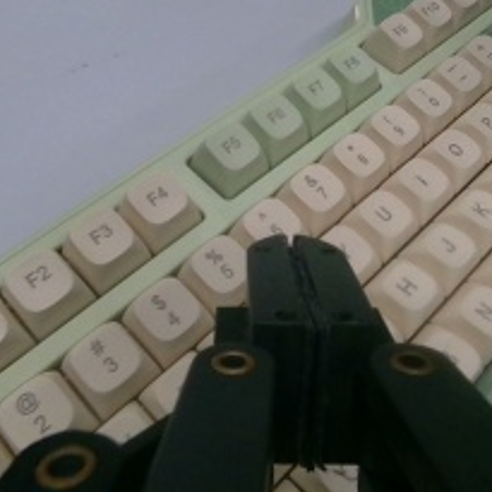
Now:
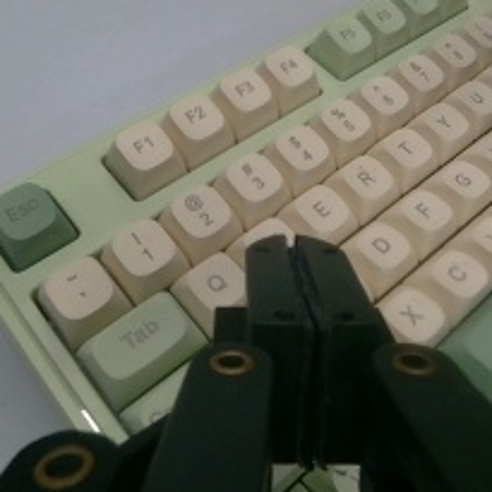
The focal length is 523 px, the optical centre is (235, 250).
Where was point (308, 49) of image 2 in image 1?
[190, 160]
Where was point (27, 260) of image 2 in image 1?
out of view
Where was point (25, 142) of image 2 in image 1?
out of view
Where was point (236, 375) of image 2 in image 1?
on the gripper
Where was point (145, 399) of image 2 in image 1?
out of view
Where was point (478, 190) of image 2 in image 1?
hidden
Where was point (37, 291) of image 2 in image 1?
out of view
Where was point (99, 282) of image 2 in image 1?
out of view
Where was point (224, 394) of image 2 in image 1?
on the gripper
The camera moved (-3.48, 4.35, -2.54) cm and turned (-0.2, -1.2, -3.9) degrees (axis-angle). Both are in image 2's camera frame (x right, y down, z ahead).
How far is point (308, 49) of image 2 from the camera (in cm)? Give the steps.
In image 1: (190, 160)
Lens distortion: small
With the camera's turn undone = (190, 160) rotated by (0.2, 1.2, 3.9) degrees = (207, 156)
Shift in y = 156 - 49 = 107 px
Pixels from centre = 156 - 250 = -94 px
Depth = (focal length × move down - pixels from centre × move ahead) / shift = (523 × 4.35 - (-94) × (-2.54)) / 107 = (2275.05 - 238.76) / 107 = 2036.29 / 107 = 19.0 cm
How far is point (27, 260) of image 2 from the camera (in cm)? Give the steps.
In image 1: out of view, so can't triangulate
Estimated depth ≈ 13.6 cm
